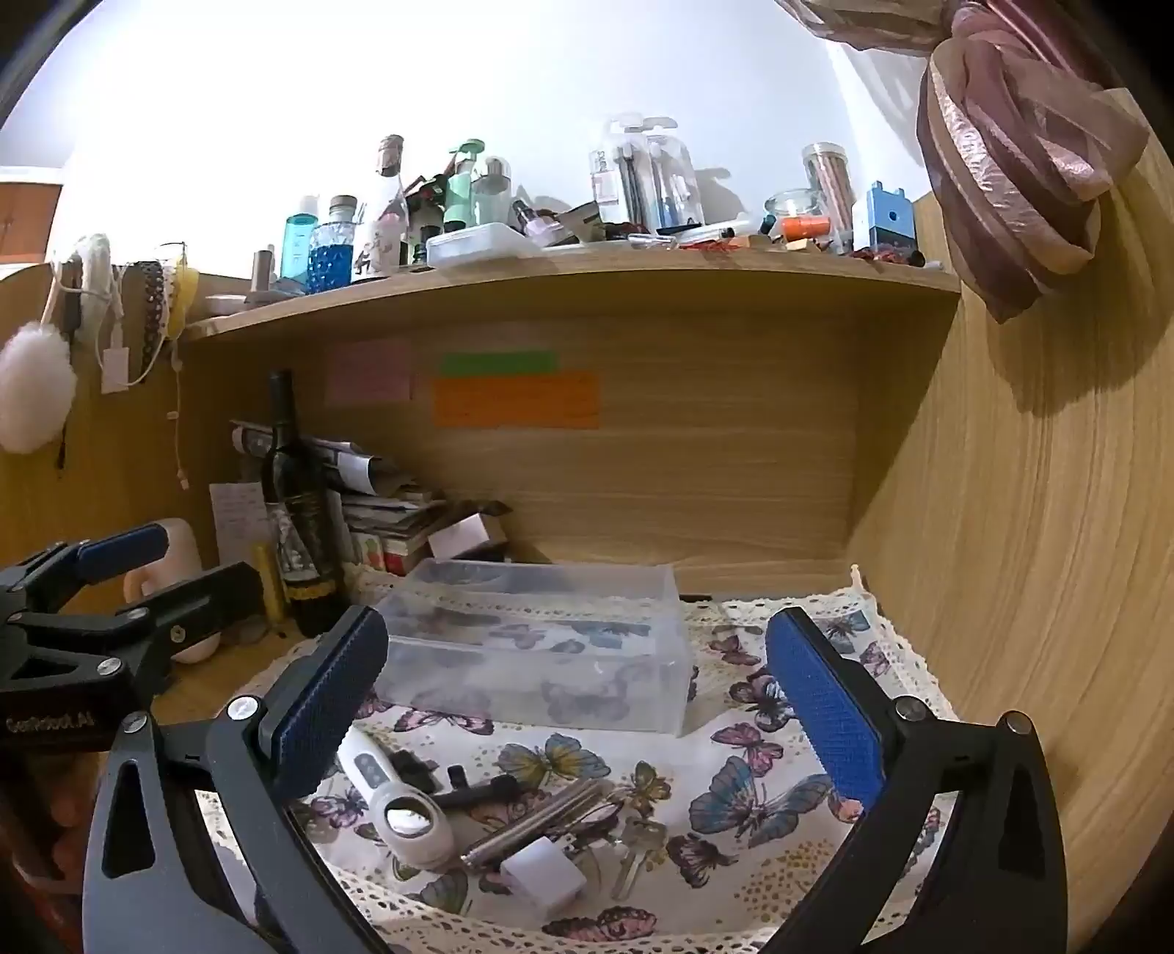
In the OpenGL convention, where the camera looks down the negative z axis, which object has a z value nearer to zero, the key located at 642,836 or the orange sticky note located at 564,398?
Answer: the key
If the two objects were slid sideways until they lined up along the camera's line of sight, which would block the other from view, the orange sticky note or the key located at 642,836?
Answer: the key
With scissors working up from the picture's bottom, which of the orange sticky note or the key located at 642,836 do they reach first?
Answer: the key
